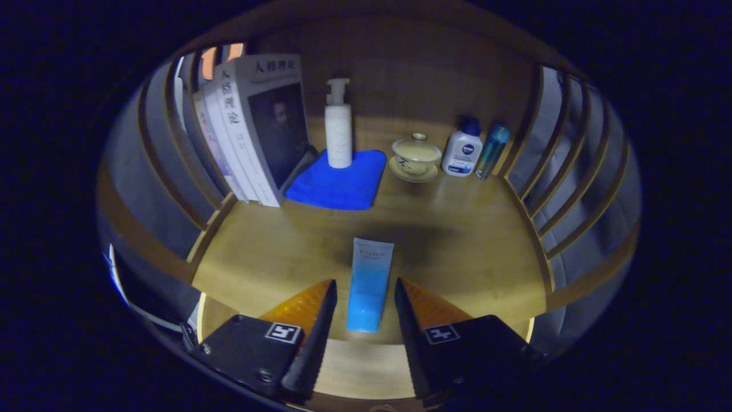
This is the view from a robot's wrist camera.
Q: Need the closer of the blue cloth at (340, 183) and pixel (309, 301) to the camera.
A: pixel (309, 301)
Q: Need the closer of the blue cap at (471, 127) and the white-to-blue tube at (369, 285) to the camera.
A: white-to-blue tube
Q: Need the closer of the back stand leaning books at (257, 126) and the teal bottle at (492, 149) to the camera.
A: back stand leaning books
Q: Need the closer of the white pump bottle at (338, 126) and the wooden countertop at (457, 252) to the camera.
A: wooden countertop
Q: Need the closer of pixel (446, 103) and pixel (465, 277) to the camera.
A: pixel (465, 277)
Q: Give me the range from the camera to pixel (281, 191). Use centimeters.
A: 26.7
